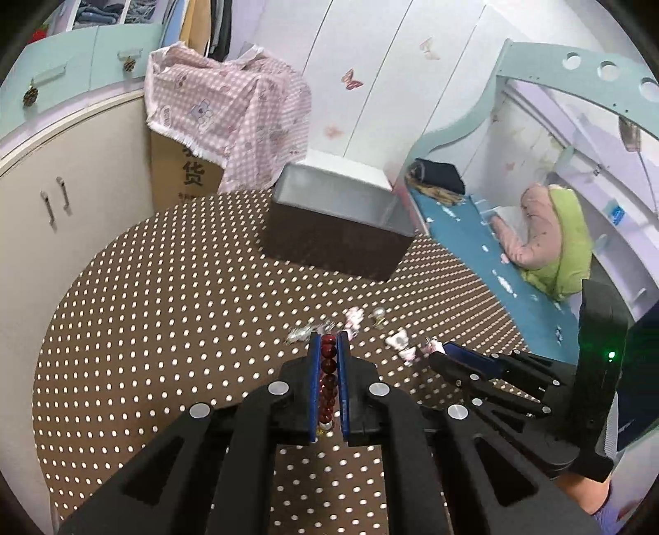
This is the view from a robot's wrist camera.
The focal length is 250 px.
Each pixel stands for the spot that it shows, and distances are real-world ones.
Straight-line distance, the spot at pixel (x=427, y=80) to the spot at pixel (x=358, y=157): 27.2 inches.
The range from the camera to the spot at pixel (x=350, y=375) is 3.5 inches.
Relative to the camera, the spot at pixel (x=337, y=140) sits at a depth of 56.3 inches.
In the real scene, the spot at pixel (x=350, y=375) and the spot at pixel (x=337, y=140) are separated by 63.1 inches, point to point.
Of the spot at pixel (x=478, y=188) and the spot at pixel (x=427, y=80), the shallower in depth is the spot at pixel (x=427, y=80).
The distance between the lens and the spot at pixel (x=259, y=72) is 36.5 inches.
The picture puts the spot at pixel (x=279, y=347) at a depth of 7.7 inches.
